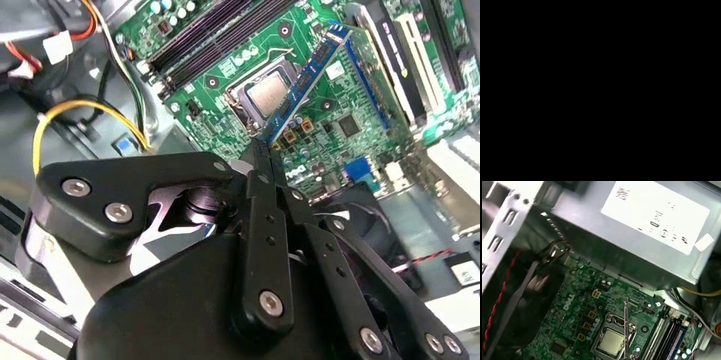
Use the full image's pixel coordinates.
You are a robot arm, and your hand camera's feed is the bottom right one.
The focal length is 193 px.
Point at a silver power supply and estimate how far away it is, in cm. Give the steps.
Position in the image: (645, 217)
Edge pixels: (546, 183), (712, 249)
Span in the image = √((712 − 546)² + (249 − 183)²) = 179 px
Physical span ≈ 14.0 cm
Distance = focal length × physical span ÷ span in the image = 193 × 14.0 ÷ 179 = 15.1 cm
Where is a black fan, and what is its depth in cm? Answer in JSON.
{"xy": [534, 304], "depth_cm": 19.0}
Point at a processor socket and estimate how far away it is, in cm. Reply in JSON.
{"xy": [611, 342], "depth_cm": 28.4}
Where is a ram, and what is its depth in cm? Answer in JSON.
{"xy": [672, 349], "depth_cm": 27.4}
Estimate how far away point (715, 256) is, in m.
0.310
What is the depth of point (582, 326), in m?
0.283
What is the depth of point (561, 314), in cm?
28.9
